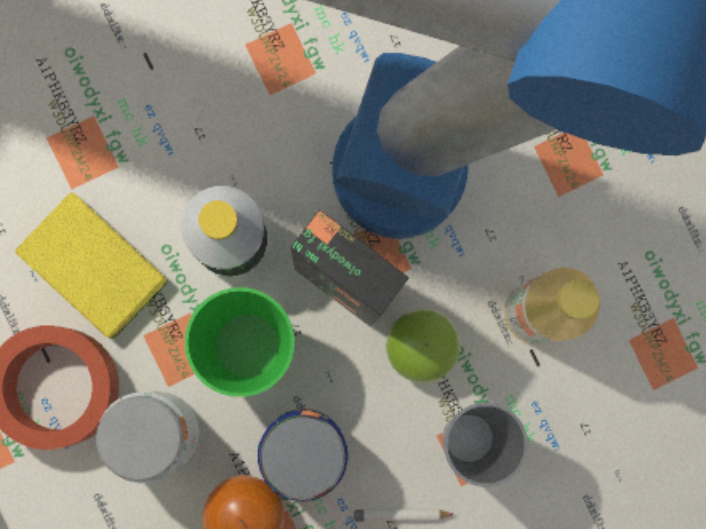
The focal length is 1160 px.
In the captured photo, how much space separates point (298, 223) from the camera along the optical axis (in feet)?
3.488

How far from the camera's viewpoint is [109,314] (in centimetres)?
102.3

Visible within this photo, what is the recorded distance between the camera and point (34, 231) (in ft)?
3.376

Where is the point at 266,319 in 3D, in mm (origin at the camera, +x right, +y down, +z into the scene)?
(-78, 50, 1043)

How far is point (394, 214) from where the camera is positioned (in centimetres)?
103.1

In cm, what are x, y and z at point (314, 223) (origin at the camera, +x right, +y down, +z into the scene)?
(-2.9, -3.1, 88.3)

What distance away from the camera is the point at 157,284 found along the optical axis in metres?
1.028

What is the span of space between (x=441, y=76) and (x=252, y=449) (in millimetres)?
452

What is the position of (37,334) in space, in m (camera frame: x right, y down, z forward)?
(-0.271, 0.060, 0.999)

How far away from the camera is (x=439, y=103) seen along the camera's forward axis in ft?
2.367

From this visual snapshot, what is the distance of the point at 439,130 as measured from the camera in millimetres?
742

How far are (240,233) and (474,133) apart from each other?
0.298 meters

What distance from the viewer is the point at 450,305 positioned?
41.73 inches

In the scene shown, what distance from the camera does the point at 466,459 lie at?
1.042 m
